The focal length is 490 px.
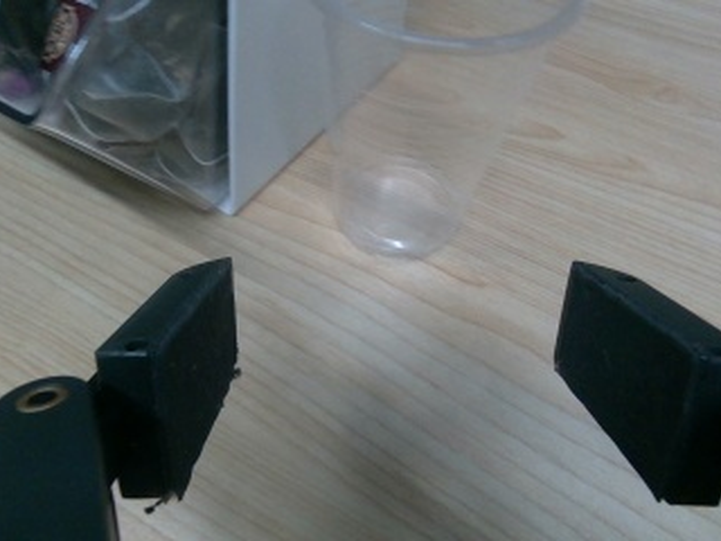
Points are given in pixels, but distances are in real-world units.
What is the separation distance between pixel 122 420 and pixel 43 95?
0.093 m

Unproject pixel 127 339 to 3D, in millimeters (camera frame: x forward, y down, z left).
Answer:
(68, 10, 33)

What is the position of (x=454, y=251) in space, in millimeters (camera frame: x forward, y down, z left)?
(185, -7, -35)

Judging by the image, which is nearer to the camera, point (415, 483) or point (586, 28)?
point (415, 483)

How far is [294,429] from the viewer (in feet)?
0.479

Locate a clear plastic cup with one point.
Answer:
(424, 136)

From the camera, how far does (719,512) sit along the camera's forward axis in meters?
0.141

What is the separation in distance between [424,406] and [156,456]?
0.099 m

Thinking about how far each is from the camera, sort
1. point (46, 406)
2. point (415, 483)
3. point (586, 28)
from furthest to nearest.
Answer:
1. point (586, 28)
2. point (415, 483)
3. point (46, 406)

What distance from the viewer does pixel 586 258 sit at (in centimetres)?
18.7

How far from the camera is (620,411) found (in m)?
0.082

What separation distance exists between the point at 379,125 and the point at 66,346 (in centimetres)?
12.2

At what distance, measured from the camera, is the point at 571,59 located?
0.257m

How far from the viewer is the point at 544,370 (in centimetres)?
16.1

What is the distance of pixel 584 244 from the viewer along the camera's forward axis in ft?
0.624

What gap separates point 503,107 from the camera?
126mm

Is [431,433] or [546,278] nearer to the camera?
[431,433]

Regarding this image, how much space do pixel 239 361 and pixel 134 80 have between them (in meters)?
0.088

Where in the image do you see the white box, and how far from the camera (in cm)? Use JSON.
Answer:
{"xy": [260, 102], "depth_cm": 16.6}
